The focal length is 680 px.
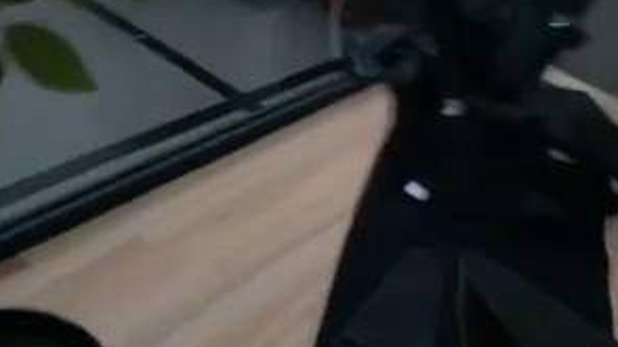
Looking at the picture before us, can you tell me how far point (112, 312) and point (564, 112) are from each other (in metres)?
0.465

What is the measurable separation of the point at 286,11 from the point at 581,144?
252.1 cm

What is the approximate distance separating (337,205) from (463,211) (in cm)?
11.6

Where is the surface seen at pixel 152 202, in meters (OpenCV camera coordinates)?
(-0.129, 0.025, 0.590)

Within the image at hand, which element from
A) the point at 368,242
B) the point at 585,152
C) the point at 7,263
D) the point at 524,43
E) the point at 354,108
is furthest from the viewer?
the point at 354,108

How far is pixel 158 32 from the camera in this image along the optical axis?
8.989 ft

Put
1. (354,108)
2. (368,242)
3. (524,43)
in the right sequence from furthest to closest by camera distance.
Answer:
(354,108), (368,242), (524,43)

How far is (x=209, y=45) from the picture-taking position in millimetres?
2721

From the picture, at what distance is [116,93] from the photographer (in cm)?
231.9

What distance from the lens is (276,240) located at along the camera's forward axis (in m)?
0.569

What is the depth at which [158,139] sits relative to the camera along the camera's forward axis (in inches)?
84.67

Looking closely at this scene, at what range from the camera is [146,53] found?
8.386 feet

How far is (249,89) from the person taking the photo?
2480mm

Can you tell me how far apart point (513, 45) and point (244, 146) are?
361 millimetres

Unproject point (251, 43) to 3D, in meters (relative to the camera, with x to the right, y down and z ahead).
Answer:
(-0.223, -0.521, 2.771)

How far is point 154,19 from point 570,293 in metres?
2.522

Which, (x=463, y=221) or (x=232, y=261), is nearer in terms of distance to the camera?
(x=232, y=261)

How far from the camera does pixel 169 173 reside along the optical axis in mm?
613

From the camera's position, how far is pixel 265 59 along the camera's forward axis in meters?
2.689

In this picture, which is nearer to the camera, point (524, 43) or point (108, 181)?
point (524, 43)

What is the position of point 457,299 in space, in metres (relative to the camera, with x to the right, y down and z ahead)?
(0.119, 0.100, 0.532)

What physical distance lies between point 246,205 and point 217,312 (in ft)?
0.406

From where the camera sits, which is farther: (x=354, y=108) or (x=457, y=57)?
(x=354, y=108)
